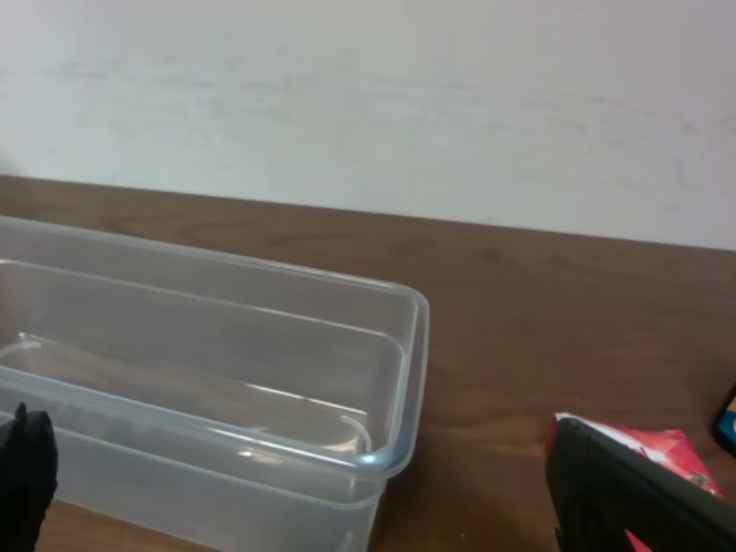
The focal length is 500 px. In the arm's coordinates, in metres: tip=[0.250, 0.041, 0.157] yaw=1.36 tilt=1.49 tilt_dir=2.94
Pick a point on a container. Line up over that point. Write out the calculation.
Container: pixel (221, 368)
Spot straight below the gripper: below the image
Error right in the image ≈ -0.059 m
Error up in the image ≈ 0.205 m
Image right, in the arm's axes = (cos(yaw), sin(yaw)) = (cos(1.36), sin(1.36)) = (0.209, 0.978)
Image up, in the arm's axes = (-sin(yaw), cos(yaw)) = (-0.978, 0.209)
Move = error right × image right + error up × image up = -0.059 × (0.209, 0.978) + 0.205 × (-0.978, 0.209) = (-0.213, -0.015) m
New position = tip + move = (0.250, 0.041) + (-0.213, -0.015) = (0.037, 0.026) m
Length of the move = √((-0.213)² + (-0.015)²) = 0.214 m
Lined up before the move (within 0.02 m)? 0.214 ≥ 0.02, so no
